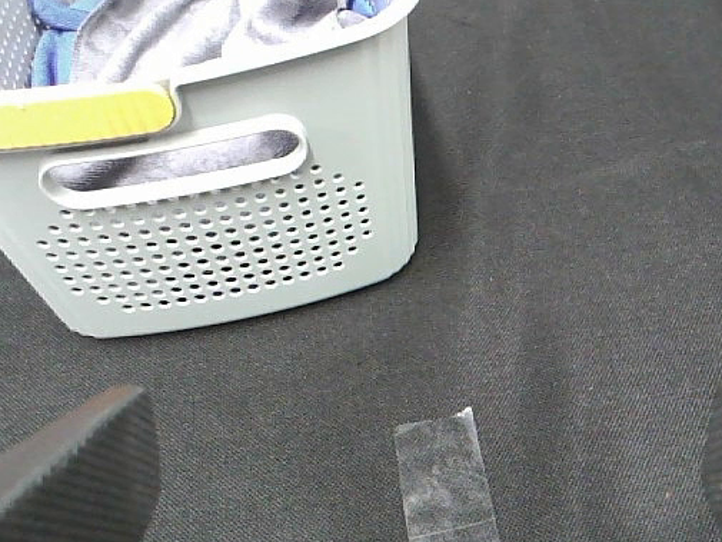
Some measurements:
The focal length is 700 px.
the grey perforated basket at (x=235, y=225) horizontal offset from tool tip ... left by 4.0 inches
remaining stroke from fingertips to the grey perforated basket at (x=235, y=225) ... 10.3 inches
